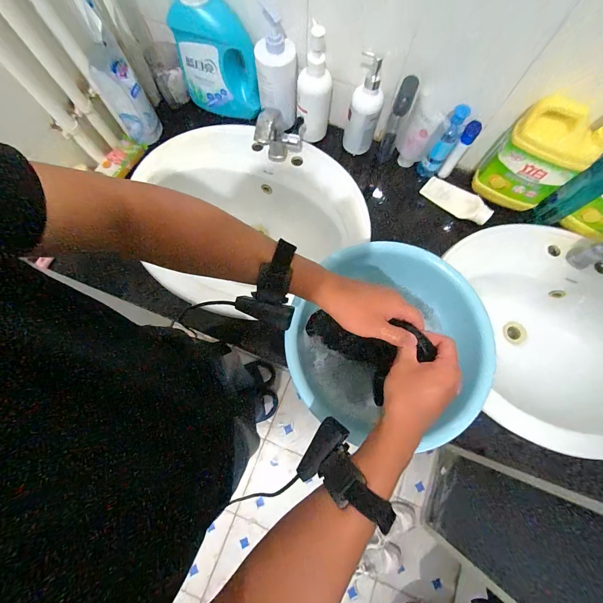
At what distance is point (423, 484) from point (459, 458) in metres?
0.21

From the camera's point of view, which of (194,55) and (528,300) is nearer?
(194,55)

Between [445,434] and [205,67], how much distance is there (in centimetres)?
83.6

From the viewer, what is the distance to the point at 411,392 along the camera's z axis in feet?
1.02

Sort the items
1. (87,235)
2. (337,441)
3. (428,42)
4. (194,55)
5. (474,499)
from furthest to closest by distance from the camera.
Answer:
(474,499) → (194,55) → (428,42) → (337,441) → (87,235)

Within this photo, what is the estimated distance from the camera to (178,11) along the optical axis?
0.55m

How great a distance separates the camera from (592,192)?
559 mm

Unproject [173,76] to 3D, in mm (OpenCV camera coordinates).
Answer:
(-303, -530, 698)

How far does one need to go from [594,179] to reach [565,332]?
0.33 m

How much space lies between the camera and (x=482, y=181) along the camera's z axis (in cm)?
64.5

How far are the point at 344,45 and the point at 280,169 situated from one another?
25.8 cm

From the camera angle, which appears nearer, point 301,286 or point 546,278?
point 301,286

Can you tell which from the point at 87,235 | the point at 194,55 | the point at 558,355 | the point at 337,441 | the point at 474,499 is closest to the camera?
the point at 87,235

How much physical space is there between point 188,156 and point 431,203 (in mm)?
585

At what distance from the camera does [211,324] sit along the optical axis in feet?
1.98

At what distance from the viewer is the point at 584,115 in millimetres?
490

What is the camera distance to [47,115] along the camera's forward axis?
575 millimetres

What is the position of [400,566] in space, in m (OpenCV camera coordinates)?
(0.388, 1.041, 1.161)

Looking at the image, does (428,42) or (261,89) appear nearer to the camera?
(428,42)

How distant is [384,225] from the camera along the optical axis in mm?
749

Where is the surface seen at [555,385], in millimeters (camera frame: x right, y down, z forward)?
(582, 192, 677)

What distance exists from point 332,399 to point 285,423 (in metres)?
0.88

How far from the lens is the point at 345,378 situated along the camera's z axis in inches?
21.21
